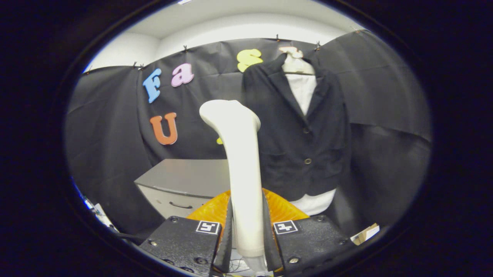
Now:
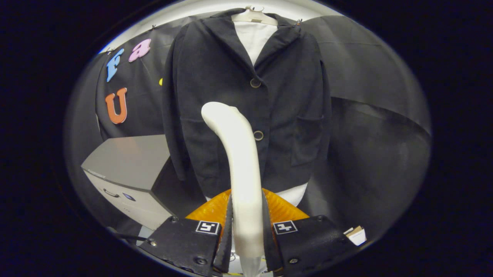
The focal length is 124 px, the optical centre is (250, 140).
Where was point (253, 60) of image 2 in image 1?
[304, 114]
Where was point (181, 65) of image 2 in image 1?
[260, 116]
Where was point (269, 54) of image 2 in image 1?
[313, 109]
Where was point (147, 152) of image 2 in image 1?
[219, 173]
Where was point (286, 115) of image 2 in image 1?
[323, 147]
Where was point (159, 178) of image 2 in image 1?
hidden
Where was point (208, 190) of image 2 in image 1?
hidden
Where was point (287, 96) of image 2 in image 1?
[324, 135]
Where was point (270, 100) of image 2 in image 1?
[314, 139]
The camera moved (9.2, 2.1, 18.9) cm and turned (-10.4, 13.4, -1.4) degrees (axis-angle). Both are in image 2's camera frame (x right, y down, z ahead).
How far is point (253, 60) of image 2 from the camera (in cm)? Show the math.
Same point in image 1: (304, 114)
Lens distortion: too large to triangulate
Depth ≈ 21.0 cm
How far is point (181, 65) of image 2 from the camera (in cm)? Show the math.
Same point in image 1: (260, 116)
Lens distortion: too large to triangulate
Depth ≈ 18.1 cm
